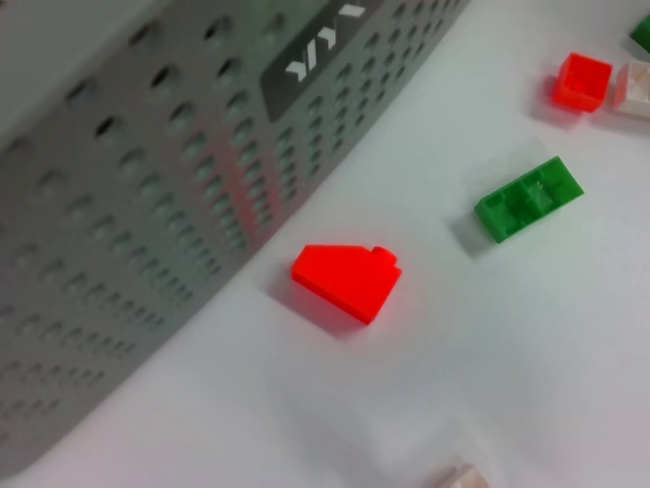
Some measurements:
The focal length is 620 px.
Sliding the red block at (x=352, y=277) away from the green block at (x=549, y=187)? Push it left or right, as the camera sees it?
left

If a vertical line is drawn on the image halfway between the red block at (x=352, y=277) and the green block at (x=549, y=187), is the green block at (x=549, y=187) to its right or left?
right

